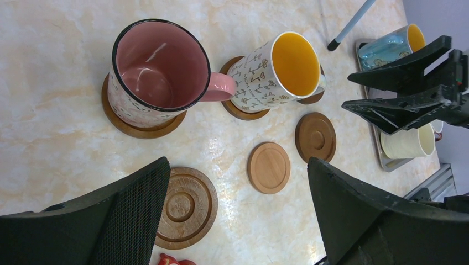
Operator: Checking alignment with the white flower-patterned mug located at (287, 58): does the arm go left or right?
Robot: I'm going with right.
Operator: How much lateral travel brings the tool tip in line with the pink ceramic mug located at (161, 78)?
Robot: Something like 10.4 centimeters to the left.
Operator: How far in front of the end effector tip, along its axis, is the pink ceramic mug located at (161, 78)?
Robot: Roughly 18.1 centimeters ahead of the tips.
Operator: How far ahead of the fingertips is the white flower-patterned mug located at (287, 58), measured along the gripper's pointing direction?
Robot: It's 22.0 centimeters.
